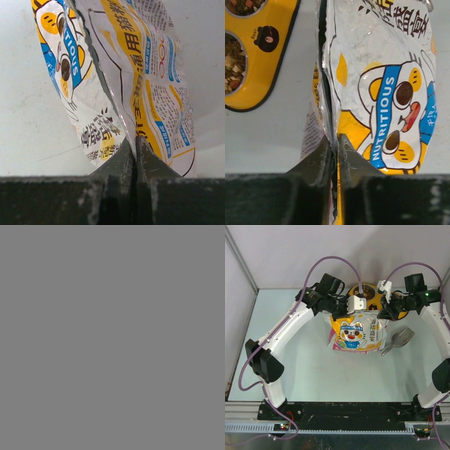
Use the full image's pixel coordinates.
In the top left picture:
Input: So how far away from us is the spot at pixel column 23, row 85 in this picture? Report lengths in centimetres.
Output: approx. 42.7 centimetres
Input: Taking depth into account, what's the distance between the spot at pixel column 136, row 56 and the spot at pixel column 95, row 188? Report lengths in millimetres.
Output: approx. 145 millimetres
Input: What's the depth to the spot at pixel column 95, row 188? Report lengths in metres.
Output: approx. 0.035 metres
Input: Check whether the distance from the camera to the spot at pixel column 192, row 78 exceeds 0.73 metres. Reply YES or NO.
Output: NO
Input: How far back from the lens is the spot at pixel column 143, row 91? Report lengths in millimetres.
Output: approx. 177 millimetres
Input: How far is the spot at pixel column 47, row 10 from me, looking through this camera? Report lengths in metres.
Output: approx. 0.231 metres
